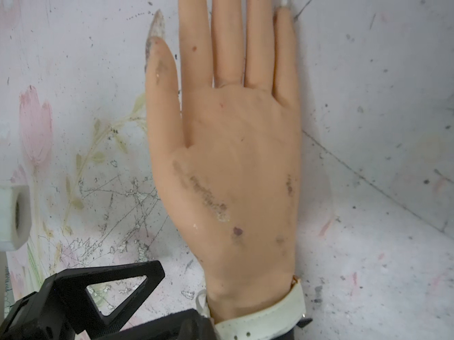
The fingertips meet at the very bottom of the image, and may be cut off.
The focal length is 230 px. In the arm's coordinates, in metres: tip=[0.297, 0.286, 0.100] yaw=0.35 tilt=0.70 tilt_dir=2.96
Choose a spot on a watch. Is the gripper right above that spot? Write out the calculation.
Watch: at (263, 322)
Going straight down, the gripper lands at: (232, 296)
Error right in the picture ≈ 0.015 m
Error up in the picture ≈ -0.013 m
Picture right, in the arm's axes = (cos(yaw), sin(yaw)) = (cos(0.35), sin(0.35)) = (0.939, 0.343)
Picture up, in the arm's axes = (-sin(yaw), cos(yaw)) = (-0.343, 0.939)
Move = error right × picture right + error up × picture up = 0.015 × (0.939, 0.343) + (-0.013) × (-0.343, 0.939) = (0.019, -0.007) m
Goal = tip + move = (0.297, 0.286) + (0.019, -0.007) = (0.316, 0.279) m
Distance to move = √(0.019² + (-0.007)²) = 0.02025 m
Lined up (within 0.02 m)? 0.02025 ≥ 0.02, so no
